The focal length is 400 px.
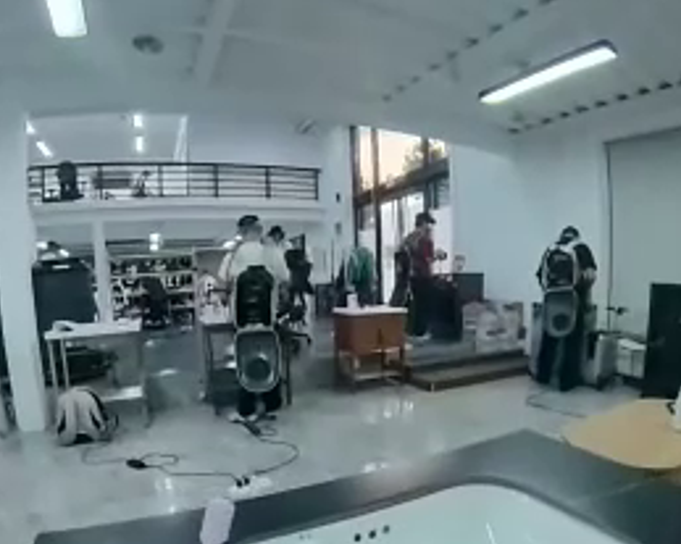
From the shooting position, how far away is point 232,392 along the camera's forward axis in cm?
319.0

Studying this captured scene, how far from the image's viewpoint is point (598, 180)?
387.1 centimetres

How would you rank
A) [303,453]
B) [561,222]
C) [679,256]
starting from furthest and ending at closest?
1. [561,222]
2. [679,256]
3. [303,453]

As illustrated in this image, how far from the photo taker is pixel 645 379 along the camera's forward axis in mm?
2769

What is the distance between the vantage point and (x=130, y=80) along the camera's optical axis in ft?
10.037

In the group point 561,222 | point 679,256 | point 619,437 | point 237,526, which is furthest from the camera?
point 561,222

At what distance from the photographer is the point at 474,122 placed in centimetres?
459.9

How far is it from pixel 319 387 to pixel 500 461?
323.4 cm

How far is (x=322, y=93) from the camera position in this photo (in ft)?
12.479

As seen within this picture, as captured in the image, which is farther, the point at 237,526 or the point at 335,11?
the point at 335,11

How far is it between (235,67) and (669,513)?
147.27 inches

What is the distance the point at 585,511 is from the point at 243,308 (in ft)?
8.176

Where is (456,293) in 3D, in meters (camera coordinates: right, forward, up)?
(1.406, 4.780, -0.231)

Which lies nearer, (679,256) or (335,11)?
(335,11)

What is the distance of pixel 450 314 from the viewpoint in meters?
4.835

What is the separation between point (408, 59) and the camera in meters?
3.261

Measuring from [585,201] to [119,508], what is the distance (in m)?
4.843

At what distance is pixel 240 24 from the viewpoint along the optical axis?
2.656 metres

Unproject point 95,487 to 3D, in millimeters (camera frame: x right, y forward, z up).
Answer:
(-1323, 1698, -1115)

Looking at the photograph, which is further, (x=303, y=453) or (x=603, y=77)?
(x=603, y=77)

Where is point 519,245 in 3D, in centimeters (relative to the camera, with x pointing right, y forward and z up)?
(216.1, 470.3, 36.5)

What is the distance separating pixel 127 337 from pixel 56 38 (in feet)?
7.549

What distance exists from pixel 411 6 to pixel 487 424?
2.960m
